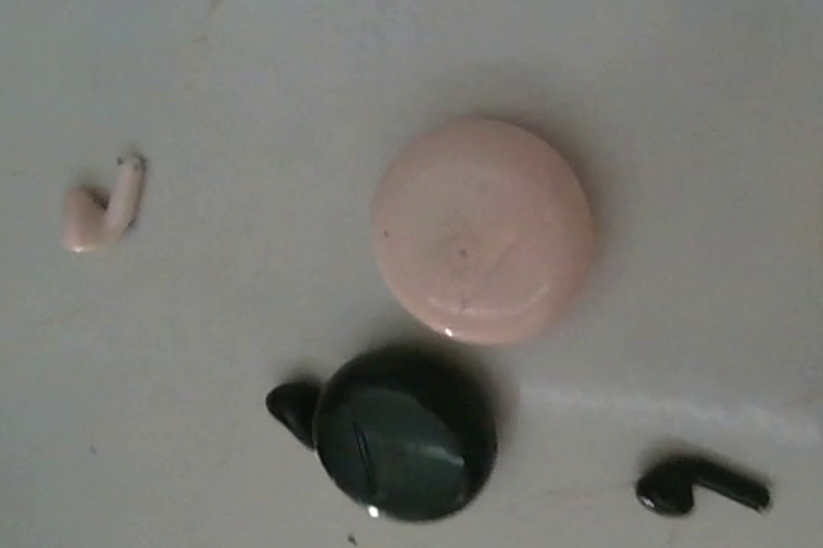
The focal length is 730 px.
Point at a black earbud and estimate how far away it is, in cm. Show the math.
Location: (667, 483)
Edges: (636, 485), (766, 485)
Span in the image = 766 - 636 = 130 px
Actual span ≈ 3.2 cm
Distance = focal length * actual span / span in the image = 730 * 3.2 / 130 = 18.0 cm
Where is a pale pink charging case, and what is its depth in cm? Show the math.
Location: (482, 216)
Edges: (386, 172), (576, 289)
Span in the image = sqrt((576 - 386)^2 + (289 - 172)^2) = 223 px
Actual span ≈ 4.9 cm
Distance = focal length * actual span / span in the image = 730 * 4.9 / 223 = 16.0 cm
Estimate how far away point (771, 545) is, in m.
0.19
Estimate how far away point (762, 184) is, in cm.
15.0
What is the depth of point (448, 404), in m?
0.18
